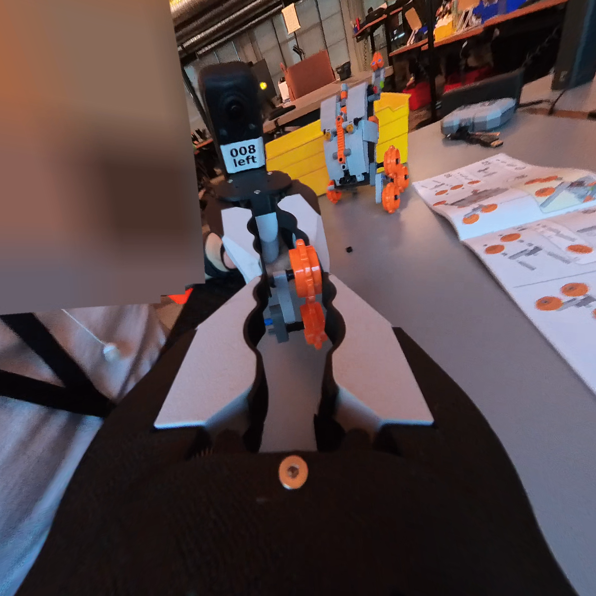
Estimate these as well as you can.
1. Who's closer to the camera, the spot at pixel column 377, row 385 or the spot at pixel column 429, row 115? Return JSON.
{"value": "spot at pixel column 377, row 385"}
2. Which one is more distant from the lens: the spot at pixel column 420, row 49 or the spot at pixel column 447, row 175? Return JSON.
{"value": "spot at pixel column 420, row 49"}
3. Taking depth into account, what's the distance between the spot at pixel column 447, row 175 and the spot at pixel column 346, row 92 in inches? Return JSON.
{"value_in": 7.3}
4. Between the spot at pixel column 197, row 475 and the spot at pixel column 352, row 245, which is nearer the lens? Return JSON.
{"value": "spot at pixel column 197, row 475"}
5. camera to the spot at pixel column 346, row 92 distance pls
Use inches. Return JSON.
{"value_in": 13.0}
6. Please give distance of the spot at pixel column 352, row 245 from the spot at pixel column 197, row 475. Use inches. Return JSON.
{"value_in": 12.5}
